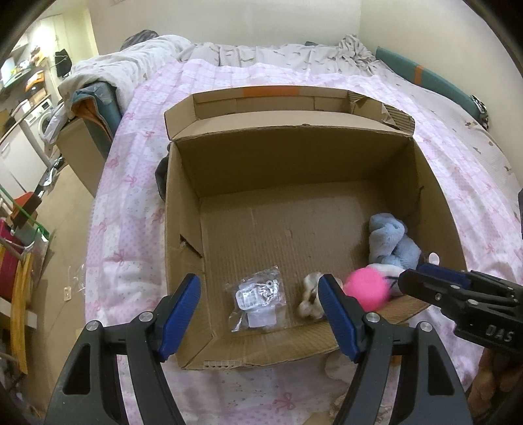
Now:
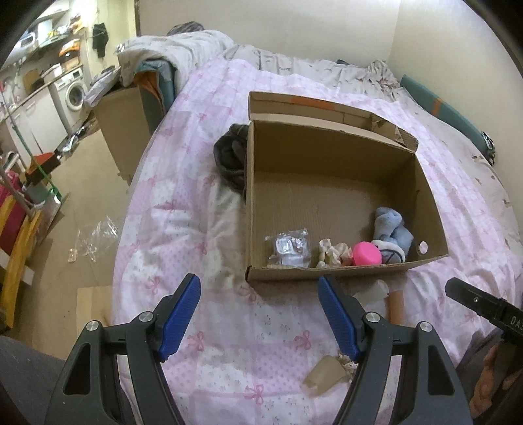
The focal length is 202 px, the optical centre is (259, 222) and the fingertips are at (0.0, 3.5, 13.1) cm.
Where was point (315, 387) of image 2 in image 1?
out of view
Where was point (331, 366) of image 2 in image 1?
[321, 421]
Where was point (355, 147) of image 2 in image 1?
[329, 141]
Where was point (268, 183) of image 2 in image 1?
[221, 211]
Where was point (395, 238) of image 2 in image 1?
[397, 256]
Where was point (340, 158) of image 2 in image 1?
[310, 160]
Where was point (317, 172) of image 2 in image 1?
[285, 182]
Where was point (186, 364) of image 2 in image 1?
out of view
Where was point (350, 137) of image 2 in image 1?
[319, 130]
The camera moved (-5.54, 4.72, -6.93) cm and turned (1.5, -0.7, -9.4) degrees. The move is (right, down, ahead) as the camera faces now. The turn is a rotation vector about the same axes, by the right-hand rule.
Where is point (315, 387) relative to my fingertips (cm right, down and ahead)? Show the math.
In image 1: out of view, so can't triangulate
Depth by eye ≈ 16.1 cm
Right of the camera ≈ 6.3 cm
Down from the camera ≈ 18.3 cm
Offset = (right, down, depth) − fingertips = (6.3, 18.3, 16.1) − (0.0, 3.5, 13.1) = (6.3, 14.8, 3.0) cm
Would the fingertips close on that exact spot? no
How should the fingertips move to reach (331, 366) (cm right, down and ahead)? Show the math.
In image 1: (321, 421)
Lens distortion: too large to triangulate
Depth by eye ≈ 17.8 cm
Right of the camera ≈ 8.4 cm
Down from the camera ≈ 16.8 cm
Offset = (right, down, depth) − fingertips = (8.4, 16.8, 17.8) − (0.0, 3.5, 13.1) = (8.4, 13.3, 4.7) cm
Would the fingertips close on that exact spot? no
